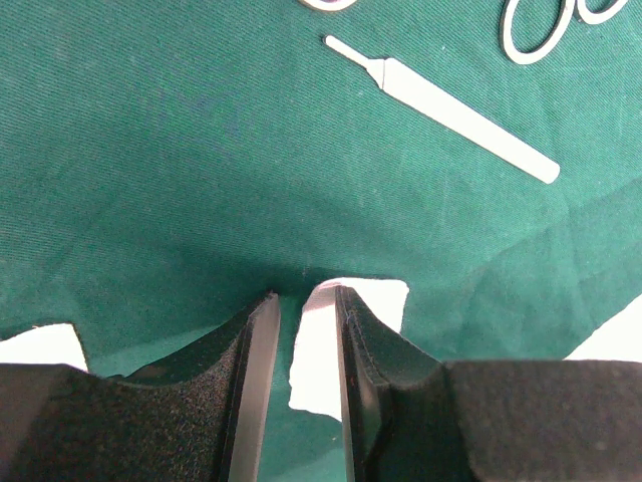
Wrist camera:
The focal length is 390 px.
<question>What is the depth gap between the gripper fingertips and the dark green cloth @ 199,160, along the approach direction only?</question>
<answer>0.6 cm forward.</answer>
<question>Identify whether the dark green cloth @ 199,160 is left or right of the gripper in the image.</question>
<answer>Easy: left.</answer>
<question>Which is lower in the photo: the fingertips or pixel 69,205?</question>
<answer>In the photo, the fingertips appear lower than pixel 69,205.</answer>
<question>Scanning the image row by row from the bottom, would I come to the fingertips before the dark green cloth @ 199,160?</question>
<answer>Yes.</answer>
